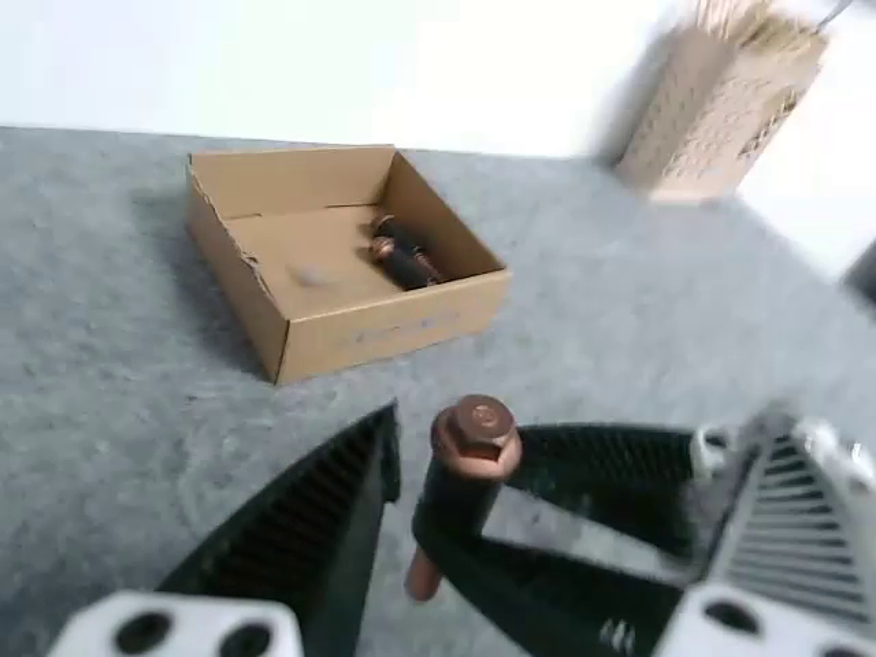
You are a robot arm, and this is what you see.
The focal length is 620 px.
**Question:** Ignore everything else; how wide is the box? Reply in plain English.
**Answer:** Close to 16.3 cm.

**Question:** depth of the box
Reply in plain English.
**Answer:** Its depth is about 35.2 cm.

**Question:** How far is the box seen at x=389, y=333 to the perforated tan holder seen at x=720, y=110? Reply in plain English.
**Answer:** ~44.2 cm

